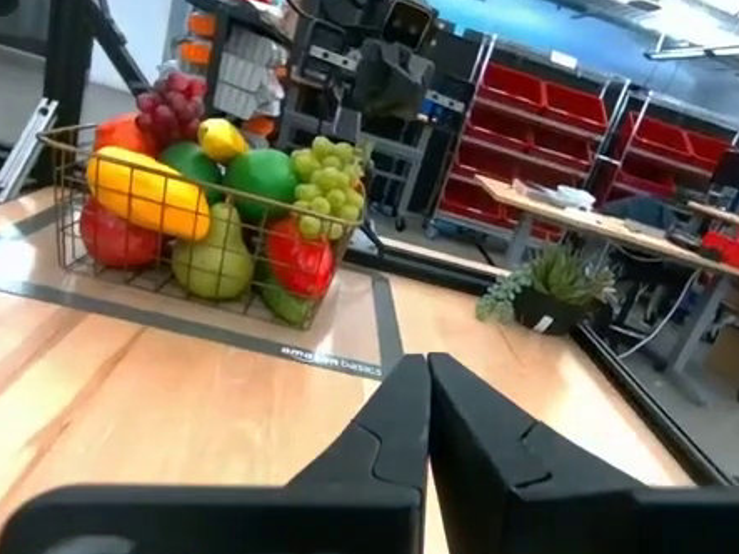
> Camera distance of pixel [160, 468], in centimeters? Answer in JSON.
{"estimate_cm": 31.1}
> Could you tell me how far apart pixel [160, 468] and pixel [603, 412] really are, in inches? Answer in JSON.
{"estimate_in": 16.8}
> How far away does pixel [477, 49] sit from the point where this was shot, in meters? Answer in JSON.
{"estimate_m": 4.334}
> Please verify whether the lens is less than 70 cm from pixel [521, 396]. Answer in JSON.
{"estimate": true}
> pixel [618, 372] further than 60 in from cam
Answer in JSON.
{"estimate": false}
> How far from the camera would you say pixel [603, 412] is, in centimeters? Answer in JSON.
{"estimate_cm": 54.1}
